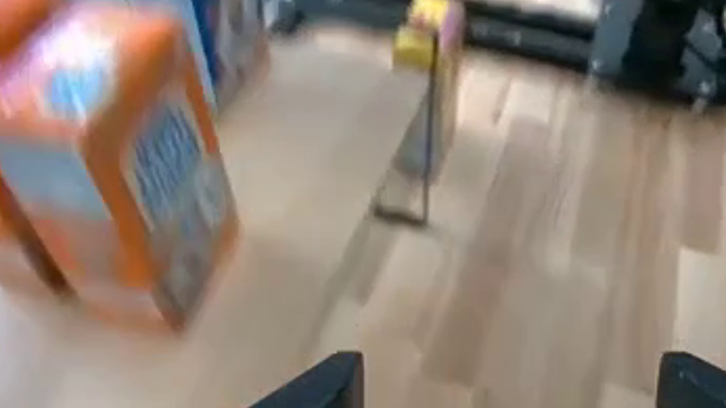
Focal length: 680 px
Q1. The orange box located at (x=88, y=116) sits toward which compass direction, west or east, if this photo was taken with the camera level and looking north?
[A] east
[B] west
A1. [B] west

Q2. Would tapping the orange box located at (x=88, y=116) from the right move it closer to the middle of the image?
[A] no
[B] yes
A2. [A] no

